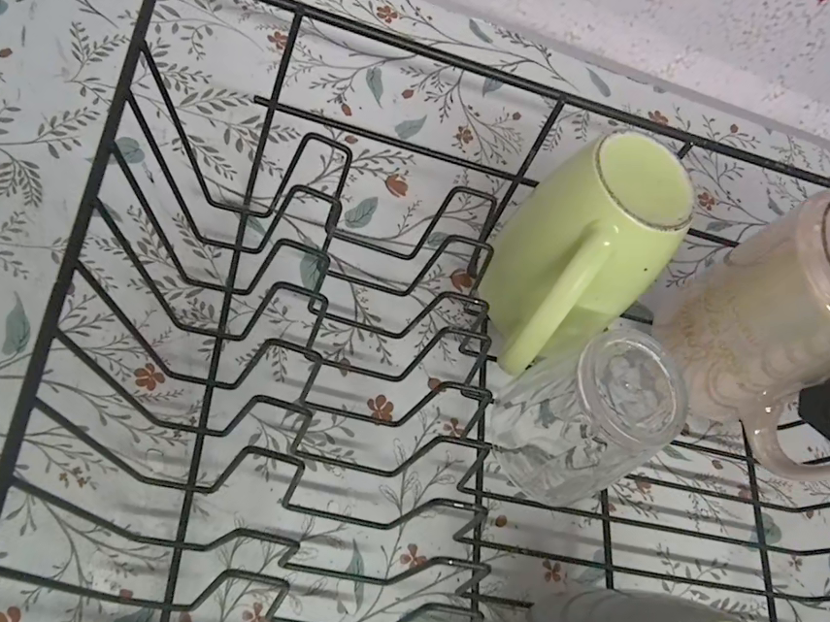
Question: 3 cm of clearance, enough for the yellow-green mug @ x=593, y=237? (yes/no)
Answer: no

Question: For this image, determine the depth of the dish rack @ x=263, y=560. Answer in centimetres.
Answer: 32.1 cm

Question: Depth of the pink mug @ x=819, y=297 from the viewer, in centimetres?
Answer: 30.3 cm

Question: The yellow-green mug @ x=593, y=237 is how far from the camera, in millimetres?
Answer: 304 mm

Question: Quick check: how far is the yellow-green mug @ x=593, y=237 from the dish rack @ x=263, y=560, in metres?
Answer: 0.215 m

